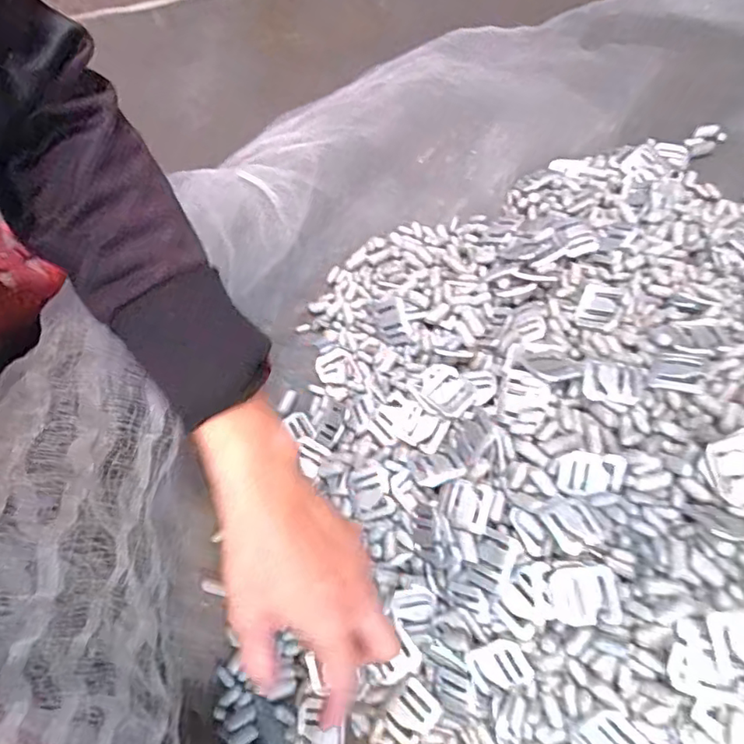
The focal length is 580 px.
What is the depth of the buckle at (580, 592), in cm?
32.4
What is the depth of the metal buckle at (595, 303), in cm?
40.3
